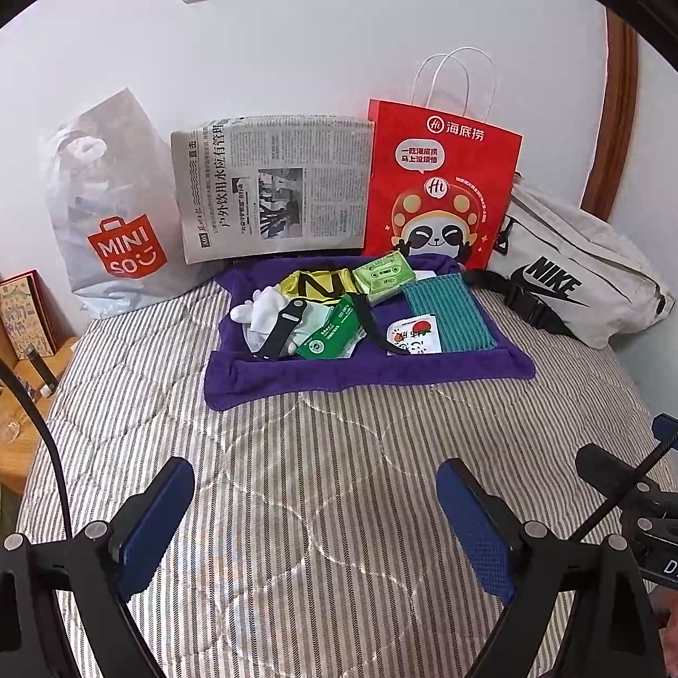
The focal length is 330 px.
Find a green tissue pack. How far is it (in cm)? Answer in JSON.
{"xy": [333, 336], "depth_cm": 37.5}
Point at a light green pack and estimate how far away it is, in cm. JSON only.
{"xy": [385, 275], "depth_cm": 42.4}
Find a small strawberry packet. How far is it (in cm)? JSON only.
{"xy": [414, 333], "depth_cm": 37.5}
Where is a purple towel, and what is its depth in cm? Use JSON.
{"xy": [364, 368], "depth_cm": 33.8}
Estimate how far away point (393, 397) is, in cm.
34.8
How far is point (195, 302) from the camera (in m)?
0.454
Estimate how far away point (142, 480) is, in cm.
27.5
